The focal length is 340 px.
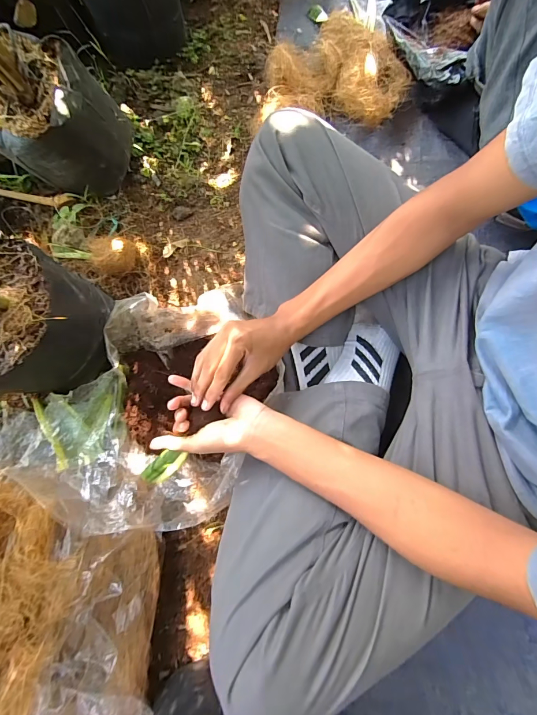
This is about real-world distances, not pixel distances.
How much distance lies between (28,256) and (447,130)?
78.5cm

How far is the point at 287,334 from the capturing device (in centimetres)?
45.9

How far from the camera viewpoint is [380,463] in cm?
39.3

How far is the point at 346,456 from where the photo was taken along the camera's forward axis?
399 mm

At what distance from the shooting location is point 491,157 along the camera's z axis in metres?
0.306

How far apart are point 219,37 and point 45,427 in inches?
34.37

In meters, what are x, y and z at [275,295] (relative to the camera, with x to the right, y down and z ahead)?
(0.014, -0.102, 0.528)

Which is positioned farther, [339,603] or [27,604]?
[27,604]

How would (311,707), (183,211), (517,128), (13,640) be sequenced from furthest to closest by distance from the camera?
(183,211) → (13,640) → (311,707) → (517,128)

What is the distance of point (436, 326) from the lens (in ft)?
1.439

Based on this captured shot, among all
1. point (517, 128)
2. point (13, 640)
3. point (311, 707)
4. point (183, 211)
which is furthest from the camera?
point (183, 211)

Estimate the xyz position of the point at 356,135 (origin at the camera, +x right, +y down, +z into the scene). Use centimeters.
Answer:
(18.2, -45.7, 63.5)

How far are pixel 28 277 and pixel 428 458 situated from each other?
55.5 centimetres

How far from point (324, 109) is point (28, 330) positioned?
63.5cm

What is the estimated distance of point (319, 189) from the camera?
0.427 m

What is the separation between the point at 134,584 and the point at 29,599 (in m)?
0.133

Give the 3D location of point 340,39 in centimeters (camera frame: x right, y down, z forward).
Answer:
(14.8, -65.1, 61.0)

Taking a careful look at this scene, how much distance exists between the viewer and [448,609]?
0.383 m

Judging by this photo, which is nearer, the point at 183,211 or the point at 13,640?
the point at 13,640

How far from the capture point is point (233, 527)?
0.448m

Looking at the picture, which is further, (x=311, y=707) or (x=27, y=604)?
(x=27, y=604)

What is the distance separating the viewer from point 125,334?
23.47 inches

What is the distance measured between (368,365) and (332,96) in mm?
538
